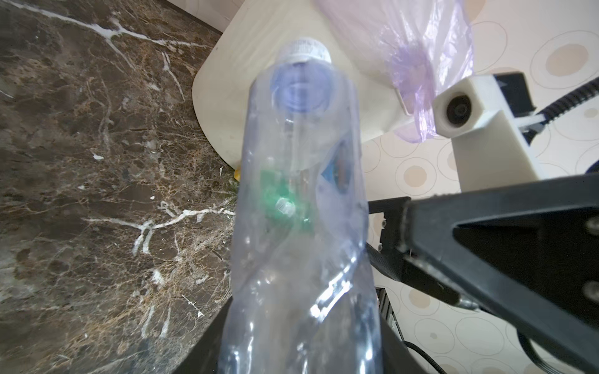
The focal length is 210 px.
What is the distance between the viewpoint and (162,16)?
1.042 feet

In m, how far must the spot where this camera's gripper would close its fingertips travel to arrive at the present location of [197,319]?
0.184

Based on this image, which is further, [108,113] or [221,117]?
[221,117]

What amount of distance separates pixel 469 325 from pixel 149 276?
0.790 metres

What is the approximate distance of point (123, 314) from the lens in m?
0.178

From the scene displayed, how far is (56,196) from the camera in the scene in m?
0.169

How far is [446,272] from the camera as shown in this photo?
0.072 m

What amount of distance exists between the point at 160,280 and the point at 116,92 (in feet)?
0.644

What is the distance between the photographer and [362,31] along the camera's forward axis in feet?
0.555

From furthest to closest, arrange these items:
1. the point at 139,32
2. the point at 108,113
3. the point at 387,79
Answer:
the point at 139,32 > the point at 108,113 > the point at 387,79

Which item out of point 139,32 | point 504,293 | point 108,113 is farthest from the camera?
point 139,32

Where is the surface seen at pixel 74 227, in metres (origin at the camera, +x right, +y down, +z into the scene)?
(-0.183, 0.031, 0.171)

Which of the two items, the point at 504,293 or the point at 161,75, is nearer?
the point at 504,293

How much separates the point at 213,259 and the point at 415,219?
0.245m

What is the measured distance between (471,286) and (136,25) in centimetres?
41.4

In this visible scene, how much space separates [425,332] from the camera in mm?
649

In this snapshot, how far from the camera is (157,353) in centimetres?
18.7

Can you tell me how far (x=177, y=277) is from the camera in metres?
0.220

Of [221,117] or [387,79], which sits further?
[221,117]

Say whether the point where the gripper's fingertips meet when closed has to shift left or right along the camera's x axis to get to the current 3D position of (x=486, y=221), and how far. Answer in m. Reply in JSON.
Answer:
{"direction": "right", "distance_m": 0.071}

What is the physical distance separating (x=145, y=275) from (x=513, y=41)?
2.596ft

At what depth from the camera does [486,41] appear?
495 millimetres

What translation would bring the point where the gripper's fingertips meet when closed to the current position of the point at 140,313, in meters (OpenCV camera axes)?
(-0.140, 0.055, 0.093)

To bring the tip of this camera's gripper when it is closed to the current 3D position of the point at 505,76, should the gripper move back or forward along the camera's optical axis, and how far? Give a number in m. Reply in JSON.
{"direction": "forward", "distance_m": 0.036}

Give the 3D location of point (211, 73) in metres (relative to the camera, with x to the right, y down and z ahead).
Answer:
(-0.115, -0.142, 0.279)

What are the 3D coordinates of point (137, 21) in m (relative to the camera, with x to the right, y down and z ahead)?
(-0.214, -0.206, 0.279)

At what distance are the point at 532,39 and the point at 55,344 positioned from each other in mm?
856
